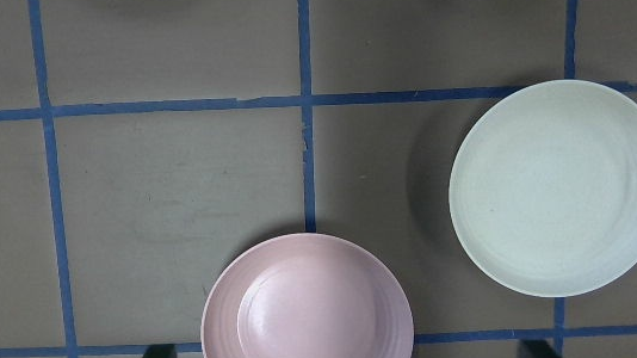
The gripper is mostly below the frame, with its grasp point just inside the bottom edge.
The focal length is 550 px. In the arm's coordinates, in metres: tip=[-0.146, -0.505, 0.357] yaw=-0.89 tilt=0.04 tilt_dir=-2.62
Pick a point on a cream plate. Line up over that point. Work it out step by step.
Cream plate: pixel (560, 187)
Going straight down, the gripper lands at: (316, 158)
Offset right in the picture: about 0.228 m
Offset up in the picture: about -0.029 m
Picture right, in the arm's axes = (cos(yaw), sin(yaw)) = (cos(-0.89), sin(-0.89)) = (0.629, -0.777)
Picture up, in the arm's axes = (-sin(yaw), cos(yaw)) = (0.777, 0.629)
Move = offset right * picture right + offset up * picture up = 0.228 * (0.629, -0.777) + (-0.029) * (0.777, 0.629) = (0.121, -0.195) m
Target = tip + move = (-0.146, -0.505) + (0.121, -0.195) = (-0.025, -0.700) m
Length of the move = sqrt(0.121^2 + (-0.195)^2) = 0.229 m
Lined up already (within 0.02 m)? 0.229 >= 0.02, so no
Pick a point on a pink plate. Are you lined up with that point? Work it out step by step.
Pink plate: pixel (308, 331)
Going straight down, the gripper lands at: (316, 158)
Offset right in the picture: about -0.010 m
Offset up in the picture: about -0.172 m
Picture right, in the arm's axes = (cos(yaw), sin(yaw)) = (cos(-0.89), sin(-0.89)) = (0.629, -0.777)
Picture up, in the arm's axes = (-sin(yaw), cos(yaw)) = (0.777, 0.629)
Move = offset right * picture right + offset up * picture up = -0.010 * (0.629, -0.777) + (-0.172) * (0.777, 0.629) = (-0.140, -0.100) m
Target = tip + move = (-0.146, -0.505) + (-0.140, -0.100) = (-0.286, -0.605) m
Length of the move = sqrt((-0.140)^2 + (-0.100)^2) = 0.172 m
Lined up (within 0.02 m)? 0.172 >= 0.02, so no
